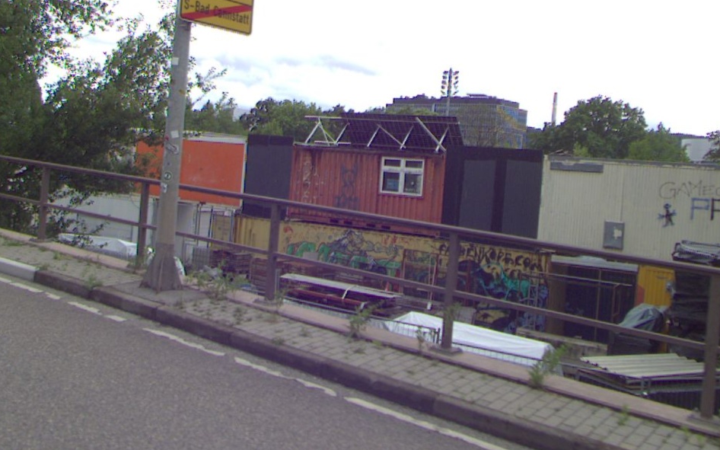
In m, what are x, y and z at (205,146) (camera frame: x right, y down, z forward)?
(-6.09, -2.99, 29.40)

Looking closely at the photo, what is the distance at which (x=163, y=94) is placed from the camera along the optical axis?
47.3ft

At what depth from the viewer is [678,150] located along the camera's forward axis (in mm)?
75430

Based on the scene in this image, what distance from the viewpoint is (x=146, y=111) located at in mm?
14678

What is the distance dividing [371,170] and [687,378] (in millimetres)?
14130

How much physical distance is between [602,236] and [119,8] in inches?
585

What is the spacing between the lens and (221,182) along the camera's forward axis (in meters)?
29.1

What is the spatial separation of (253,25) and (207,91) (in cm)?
814

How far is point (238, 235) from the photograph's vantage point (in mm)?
28686

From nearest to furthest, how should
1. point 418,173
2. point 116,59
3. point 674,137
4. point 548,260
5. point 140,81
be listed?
point 116,59, point 140,81, point 548,260, point 418,173, point 674,137

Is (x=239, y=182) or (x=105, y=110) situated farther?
(x=239, y=182)

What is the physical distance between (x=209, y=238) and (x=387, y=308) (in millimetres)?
20020

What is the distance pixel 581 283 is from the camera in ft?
70.5

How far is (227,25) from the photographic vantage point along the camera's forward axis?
763 centimetres

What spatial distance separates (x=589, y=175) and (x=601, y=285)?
312 cm

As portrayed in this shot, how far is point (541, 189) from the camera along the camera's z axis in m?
23.1

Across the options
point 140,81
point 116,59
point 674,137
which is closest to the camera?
point 116,59

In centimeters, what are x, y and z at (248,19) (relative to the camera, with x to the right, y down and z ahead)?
(-119, -209, 781)

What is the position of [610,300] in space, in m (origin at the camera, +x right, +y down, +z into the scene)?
(8.04, 2.31, 24.63)

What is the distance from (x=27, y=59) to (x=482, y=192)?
1426 centimetres

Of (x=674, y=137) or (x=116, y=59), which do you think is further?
(x=674, y=137)

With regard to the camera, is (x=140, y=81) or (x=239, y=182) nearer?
(x=140, y=81)

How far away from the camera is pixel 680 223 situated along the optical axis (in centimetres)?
2139
